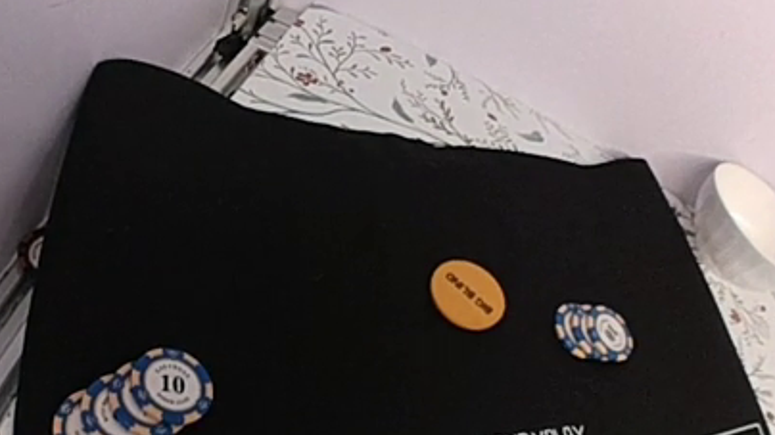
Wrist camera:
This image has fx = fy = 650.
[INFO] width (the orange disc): 4.9 cm
